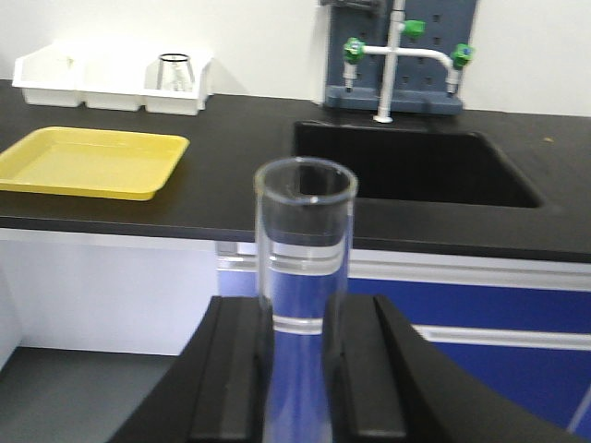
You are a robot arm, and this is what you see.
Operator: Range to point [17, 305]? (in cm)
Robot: 135.8 cm
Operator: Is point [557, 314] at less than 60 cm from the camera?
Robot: nope
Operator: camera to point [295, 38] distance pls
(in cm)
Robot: 133.2 cm
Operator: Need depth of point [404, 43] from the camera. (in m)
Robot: 1.306 m
